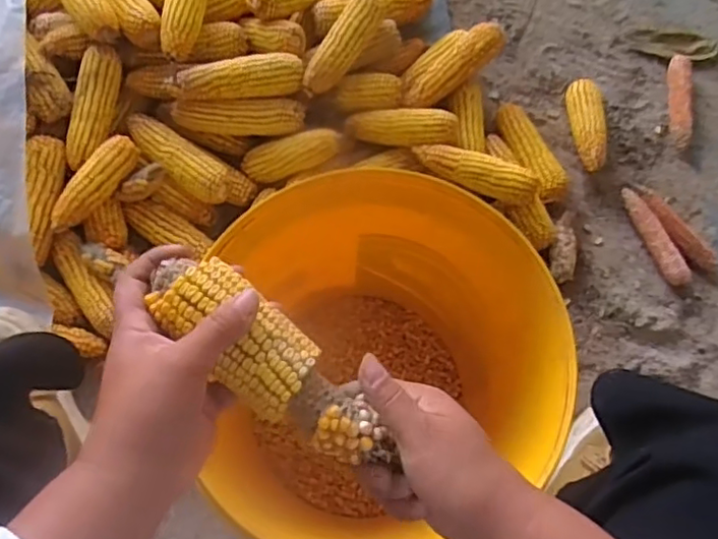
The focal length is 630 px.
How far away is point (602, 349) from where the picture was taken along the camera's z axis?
32.85 inches

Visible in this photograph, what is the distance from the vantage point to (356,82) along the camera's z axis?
2.726ft

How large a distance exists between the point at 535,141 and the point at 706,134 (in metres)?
0.279

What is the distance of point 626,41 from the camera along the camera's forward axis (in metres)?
1.002

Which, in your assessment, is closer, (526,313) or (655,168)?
(526,313)

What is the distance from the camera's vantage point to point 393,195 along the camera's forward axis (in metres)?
0.536

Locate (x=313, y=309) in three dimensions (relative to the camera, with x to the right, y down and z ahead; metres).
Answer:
(-0.056, 0.049, 0.778)

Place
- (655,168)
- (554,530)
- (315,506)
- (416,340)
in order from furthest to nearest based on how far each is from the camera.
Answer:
(655,168) → (416,340) → (315,506) → (554,530)

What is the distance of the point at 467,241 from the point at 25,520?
0.395 meters

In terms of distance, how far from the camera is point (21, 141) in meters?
0.785

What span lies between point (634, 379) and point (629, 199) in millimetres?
380

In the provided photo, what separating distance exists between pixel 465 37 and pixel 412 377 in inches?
18.39

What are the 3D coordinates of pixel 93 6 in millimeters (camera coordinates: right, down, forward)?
(-339, -335, 807)

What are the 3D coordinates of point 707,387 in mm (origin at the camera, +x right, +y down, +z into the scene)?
(450, 153, 816)

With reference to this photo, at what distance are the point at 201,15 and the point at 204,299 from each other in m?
0.612

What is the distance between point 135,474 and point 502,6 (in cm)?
94.3

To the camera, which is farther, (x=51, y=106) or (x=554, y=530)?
(x=51, y=106)

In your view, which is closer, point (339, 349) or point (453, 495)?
point (453, 495)

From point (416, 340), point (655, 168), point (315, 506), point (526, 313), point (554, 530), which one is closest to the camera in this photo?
point (554, 530)

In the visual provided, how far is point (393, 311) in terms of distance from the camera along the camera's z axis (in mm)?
804

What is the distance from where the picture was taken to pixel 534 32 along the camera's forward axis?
1004 millimetres

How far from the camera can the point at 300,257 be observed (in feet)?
2.042

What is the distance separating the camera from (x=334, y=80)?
0.821 metres
